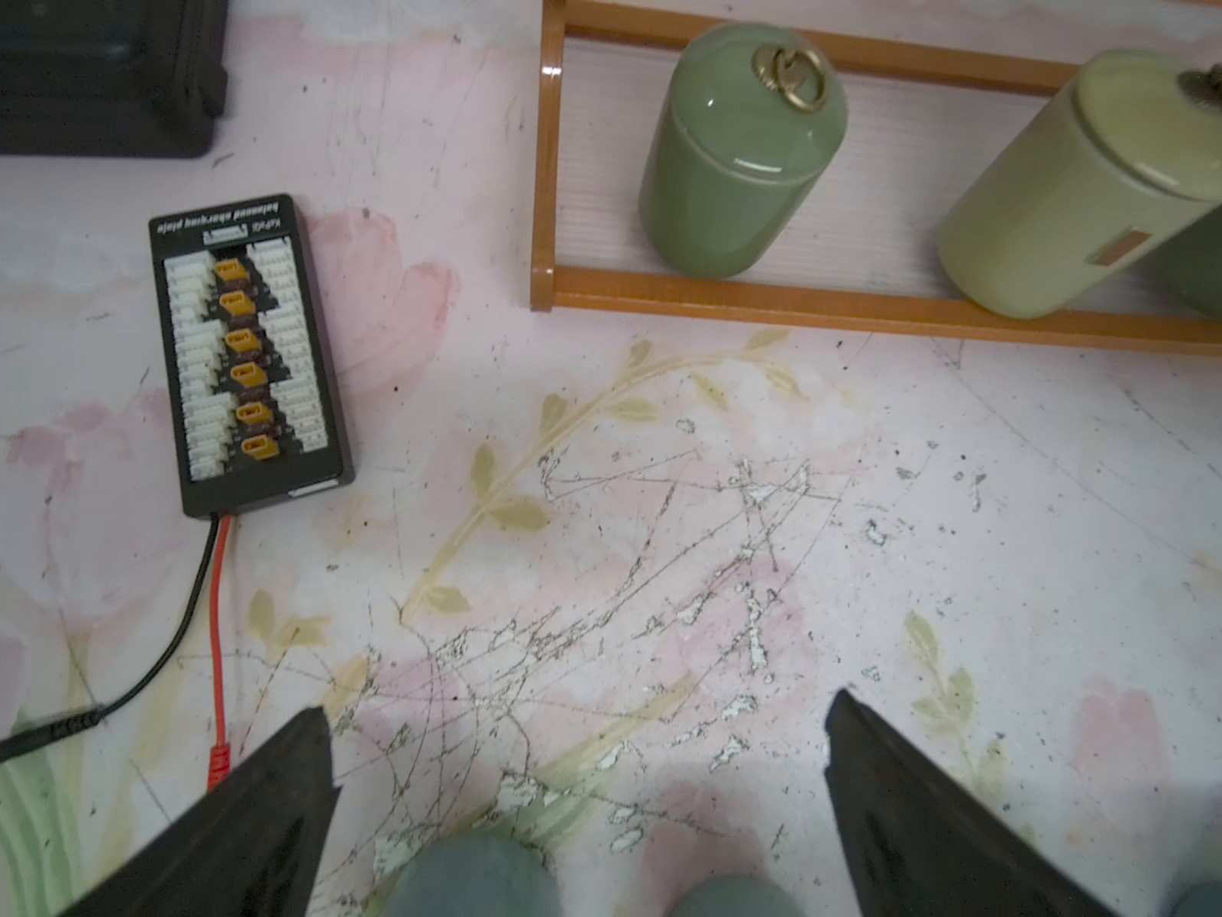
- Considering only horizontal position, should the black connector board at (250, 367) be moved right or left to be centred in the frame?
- right
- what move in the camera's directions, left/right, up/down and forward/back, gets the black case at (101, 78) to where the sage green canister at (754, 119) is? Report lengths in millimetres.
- 280 mm to the right / 36 mm down / 31 mm back
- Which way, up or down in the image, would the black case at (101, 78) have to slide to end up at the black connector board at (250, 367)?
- down
